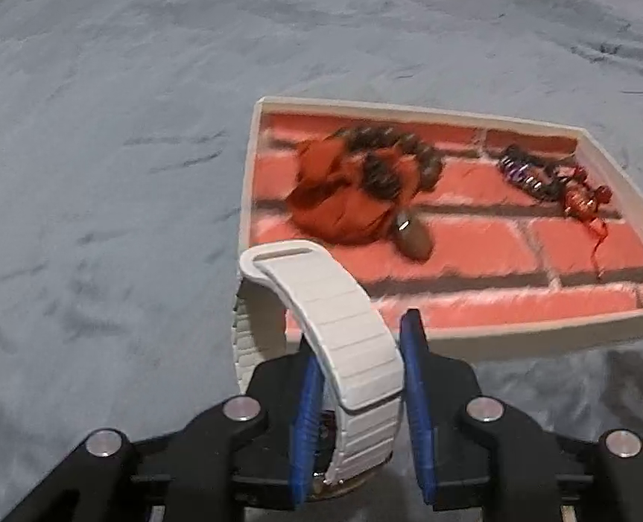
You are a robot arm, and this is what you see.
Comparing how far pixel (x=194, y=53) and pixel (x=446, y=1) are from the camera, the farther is pixel (x=446, y=1).
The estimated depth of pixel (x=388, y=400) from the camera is 3.9 inches.
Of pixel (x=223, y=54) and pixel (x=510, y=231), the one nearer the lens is pixel (x=510, y=231).
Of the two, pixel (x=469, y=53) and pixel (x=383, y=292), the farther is pixel (x=469, y=53).
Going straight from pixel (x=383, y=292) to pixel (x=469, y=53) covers 19.7 inches.
